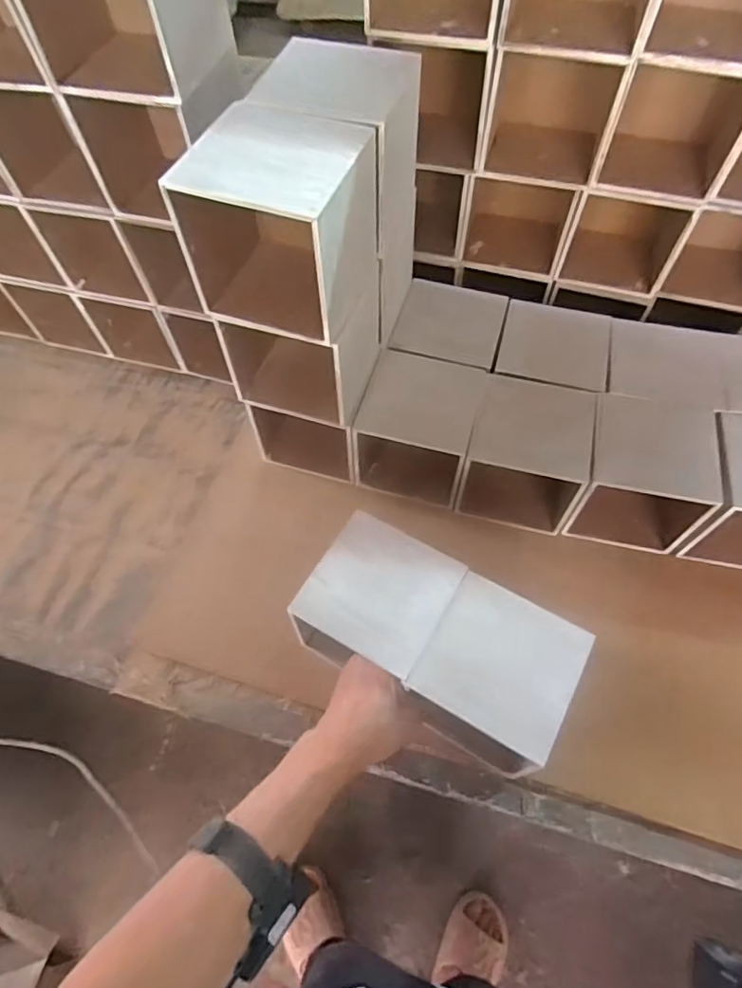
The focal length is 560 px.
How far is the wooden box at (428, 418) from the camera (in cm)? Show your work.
Edge pixels: (433, 359), (394, 494)
Physical size ≈ 15.2 cm
Size in pixels = √((433 - 394)² + (494 - 359)²) = 141 px
Distance = focal length × physical size / size in pixels = 560 × 15.2 / 141 = 60.4 cm
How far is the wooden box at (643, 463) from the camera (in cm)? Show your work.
Edge pixels: (667, 402), (636, 550)
Physical size ≈ 15.6 cm
Size in pixels = √((667 - 636)² + (550 - 402)²) = 151 px
Distance = focal length × physical size / size in pixels = 560 × 15.6 / 151 = 57.9 cm
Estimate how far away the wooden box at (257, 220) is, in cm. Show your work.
Edge pixels: (271, 108), (271, 328)
Physical size ≈ 16.7 cm
Size in pixels = 328 - 108 = 220 px
Distance = focal length × physical size / size in pixels = 560 × 16.7 / 220 = 42.5 cm
